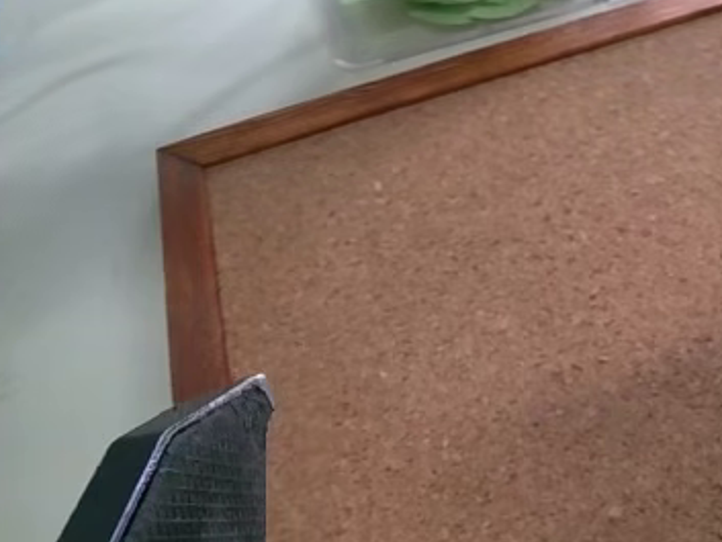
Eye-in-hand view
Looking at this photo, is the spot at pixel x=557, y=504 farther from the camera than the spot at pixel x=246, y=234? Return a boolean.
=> False
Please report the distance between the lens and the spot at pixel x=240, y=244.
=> About 28.6 centimetres.
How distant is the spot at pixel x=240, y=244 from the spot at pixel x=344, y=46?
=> About 10.9 centimetres.
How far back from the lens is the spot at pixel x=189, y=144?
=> About 32.2 centimetres.
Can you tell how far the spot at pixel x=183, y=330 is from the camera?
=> About 26.9 centimetres.
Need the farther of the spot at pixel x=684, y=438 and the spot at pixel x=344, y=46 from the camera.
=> The spot at pixel x=344, y=46.
